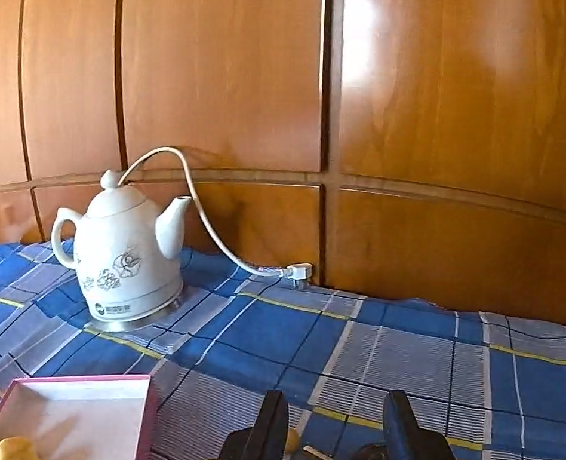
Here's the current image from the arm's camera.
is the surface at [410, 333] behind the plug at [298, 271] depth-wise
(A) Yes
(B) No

(B)

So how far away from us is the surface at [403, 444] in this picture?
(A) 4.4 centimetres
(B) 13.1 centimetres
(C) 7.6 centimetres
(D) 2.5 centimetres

(C)

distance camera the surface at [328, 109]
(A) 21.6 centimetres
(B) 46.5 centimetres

(B)

